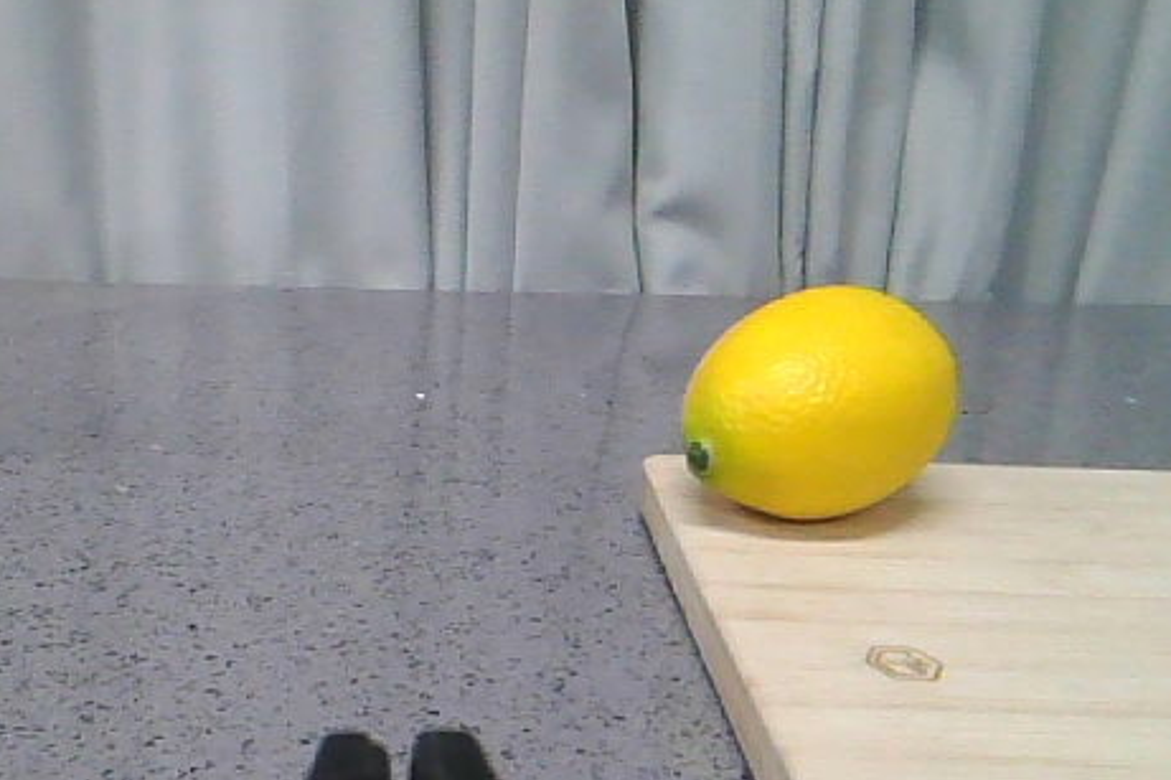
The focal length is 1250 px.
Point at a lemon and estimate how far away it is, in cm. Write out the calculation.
Position in the image: (819, 402)
Endpoints: (684, 402), (958, 402)
Size in the image = 958 - 684 = 274 px
Real size: about 7.8 cm
Depth = focal length * real size / size in the image = 1250 * 7.8 / 274 = 35.6 cm
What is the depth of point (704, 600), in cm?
33.2
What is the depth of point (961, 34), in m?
0.697
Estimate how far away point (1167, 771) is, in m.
0.263
